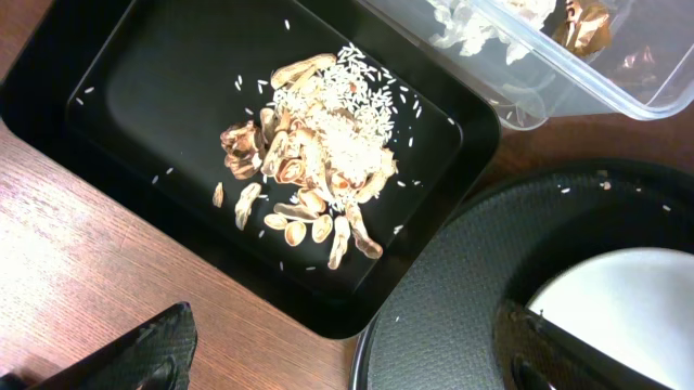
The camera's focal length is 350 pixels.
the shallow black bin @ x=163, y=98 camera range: 25.3 centimeters
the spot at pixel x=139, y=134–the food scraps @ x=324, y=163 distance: 13.7 centimeters
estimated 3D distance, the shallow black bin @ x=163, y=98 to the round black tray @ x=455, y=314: 27.6 centimeters
